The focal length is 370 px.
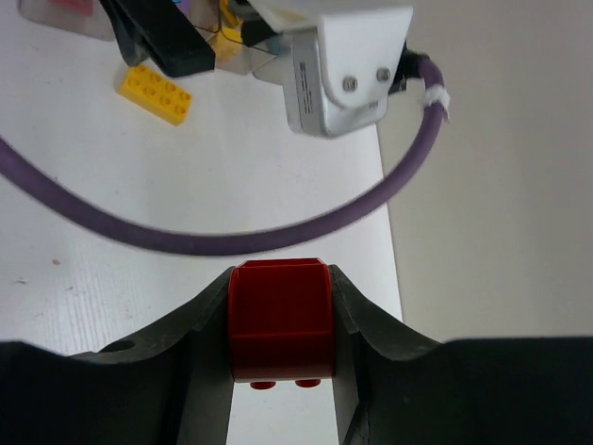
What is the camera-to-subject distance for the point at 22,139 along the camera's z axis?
298 mm

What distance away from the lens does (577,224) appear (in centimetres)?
44.9

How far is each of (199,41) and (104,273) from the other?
0.813 ft

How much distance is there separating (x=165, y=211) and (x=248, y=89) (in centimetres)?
19.0

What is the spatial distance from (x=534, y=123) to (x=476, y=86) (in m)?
0.09

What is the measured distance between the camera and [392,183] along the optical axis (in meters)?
0.15

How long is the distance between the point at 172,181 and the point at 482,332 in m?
0.47

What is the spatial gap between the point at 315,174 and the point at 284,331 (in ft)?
1.39

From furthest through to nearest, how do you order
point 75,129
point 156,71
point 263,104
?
point 263,104 → point 156,71 → point 75,129

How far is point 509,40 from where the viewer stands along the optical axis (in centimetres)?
48.4

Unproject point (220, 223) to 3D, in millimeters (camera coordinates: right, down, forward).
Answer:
(-85, 2, 414)

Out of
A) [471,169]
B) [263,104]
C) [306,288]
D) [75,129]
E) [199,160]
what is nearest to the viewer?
[306,288]

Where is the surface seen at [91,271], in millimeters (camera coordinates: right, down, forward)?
(-178, 43, 323)

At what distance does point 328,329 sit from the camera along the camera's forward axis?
0.11m

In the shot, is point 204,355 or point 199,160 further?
point 199,160

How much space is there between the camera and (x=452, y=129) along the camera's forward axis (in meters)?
0.55

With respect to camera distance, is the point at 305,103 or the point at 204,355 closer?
the point at 204,355

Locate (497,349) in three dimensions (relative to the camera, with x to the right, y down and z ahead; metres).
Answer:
(0.018, 0.011, 0.033)

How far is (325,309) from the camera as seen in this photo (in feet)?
0.38

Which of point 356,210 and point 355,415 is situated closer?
point 355,415

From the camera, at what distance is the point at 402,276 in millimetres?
625

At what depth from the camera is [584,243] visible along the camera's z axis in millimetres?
446

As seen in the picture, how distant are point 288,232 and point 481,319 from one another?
500mm
